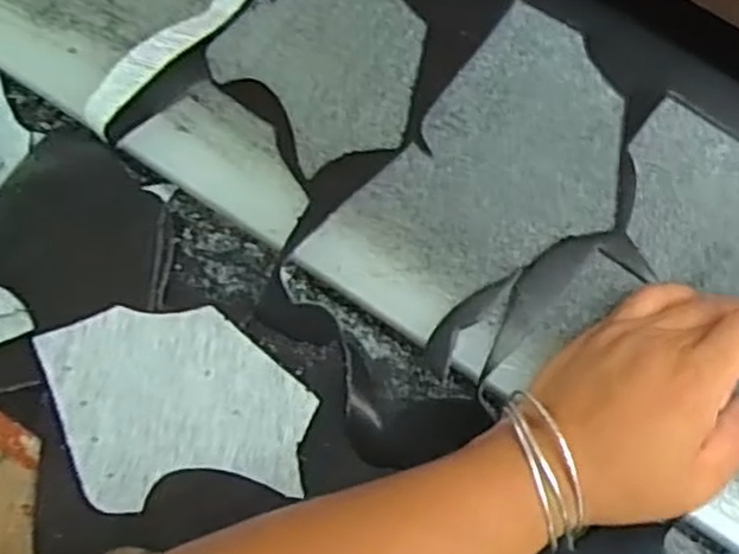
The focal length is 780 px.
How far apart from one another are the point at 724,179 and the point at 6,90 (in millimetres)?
401

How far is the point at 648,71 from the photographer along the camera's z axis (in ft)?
1.305

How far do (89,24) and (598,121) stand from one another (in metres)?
0.275

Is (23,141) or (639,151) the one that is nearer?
(639,151)

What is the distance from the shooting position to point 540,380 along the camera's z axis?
1.142 feet

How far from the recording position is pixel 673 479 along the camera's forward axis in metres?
0.296

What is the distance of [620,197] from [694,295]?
68 mm

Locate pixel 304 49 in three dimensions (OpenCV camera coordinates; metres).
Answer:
(-0.029, -0.122, 0.440)

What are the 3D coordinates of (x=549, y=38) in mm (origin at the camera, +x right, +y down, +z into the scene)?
(101, -131, 417)

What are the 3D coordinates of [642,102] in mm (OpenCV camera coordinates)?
(147, -94, 395)

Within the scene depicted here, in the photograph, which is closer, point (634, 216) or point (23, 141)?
point (634, 216)

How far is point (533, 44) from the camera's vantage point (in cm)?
41.8

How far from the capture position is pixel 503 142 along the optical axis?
40.7 cm

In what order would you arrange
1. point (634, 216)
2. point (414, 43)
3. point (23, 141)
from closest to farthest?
point (634, 216) < point (414, 43) < point (23, 141)

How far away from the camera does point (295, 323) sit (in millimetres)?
427

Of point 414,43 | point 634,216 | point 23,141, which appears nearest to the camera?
point 634,216

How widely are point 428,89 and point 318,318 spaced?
0.441ft

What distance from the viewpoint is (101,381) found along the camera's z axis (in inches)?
16.82

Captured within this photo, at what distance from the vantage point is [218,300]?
0.440 m

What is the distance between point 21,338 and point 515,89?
0.904 feet

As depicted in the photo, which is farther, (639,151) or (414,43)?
(414,43)

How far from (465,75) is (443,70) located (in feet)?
0.040

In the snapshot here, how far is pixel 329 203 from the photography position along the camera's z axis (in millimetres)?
411
